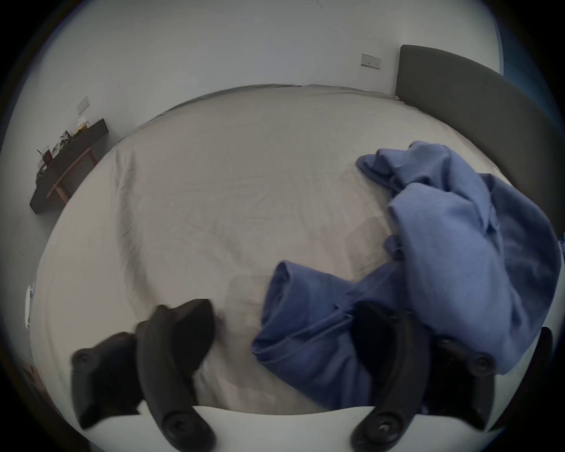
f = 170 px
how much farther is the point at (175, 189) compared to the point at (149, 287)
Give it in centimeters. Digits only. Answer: 7.7
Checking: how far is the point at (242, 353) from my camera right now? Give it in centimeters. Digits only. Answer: 8.1
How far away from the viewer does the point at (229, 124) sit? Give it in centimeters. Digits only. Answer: 32.0
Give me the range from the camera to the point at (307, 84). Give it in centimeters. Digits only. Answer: 84.5
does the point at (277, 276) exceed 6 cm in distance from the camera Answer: yes
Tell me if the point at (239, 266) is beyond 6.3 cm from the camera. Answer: yes
